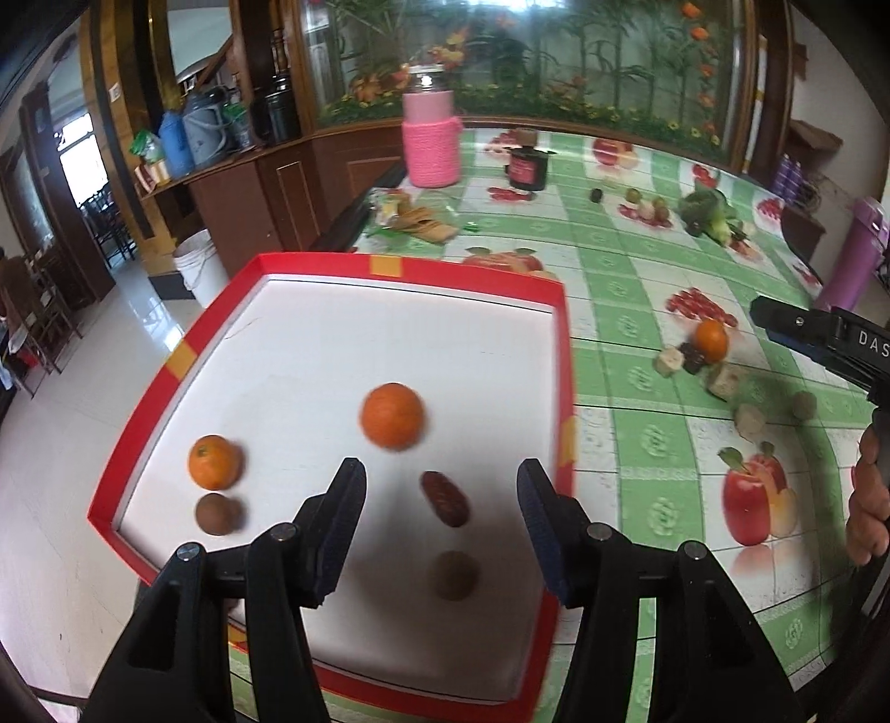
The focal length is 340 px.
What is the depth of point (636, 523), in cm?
14.8
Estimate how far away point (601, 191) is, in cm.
39.4
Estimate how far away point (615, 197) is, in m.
0.42
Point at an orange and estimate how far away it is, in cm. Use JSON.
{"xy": [390, 420], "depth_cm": 15.8}
